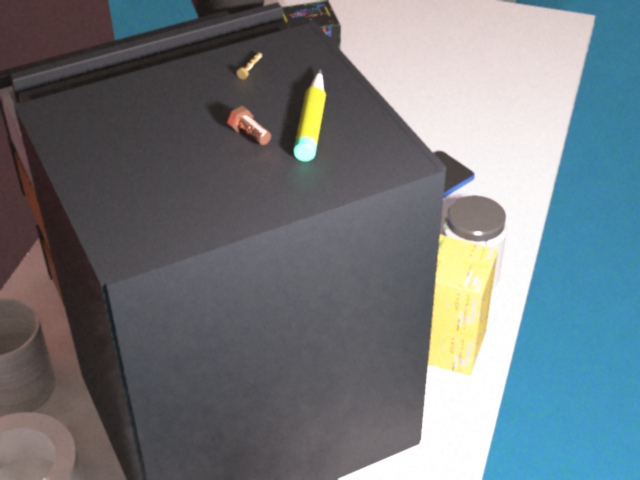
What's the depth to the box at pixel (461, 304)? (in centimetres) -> 111.5
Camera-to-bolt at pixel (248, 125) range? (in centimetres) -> 89.4
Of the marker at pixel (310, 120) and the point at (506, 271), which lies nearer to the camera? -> marker at pixel (310, 120)
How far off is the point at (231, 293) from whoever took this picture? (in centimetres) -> 84.7
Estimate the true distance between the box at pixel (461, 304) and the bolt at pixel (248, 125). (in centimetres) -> 33.9
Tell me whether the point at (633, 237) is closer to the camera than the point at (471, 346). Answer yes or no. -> no
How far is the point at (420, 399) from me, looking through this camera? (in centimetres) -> 106.7
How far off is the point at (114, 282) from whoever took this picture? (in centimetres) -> 78.5
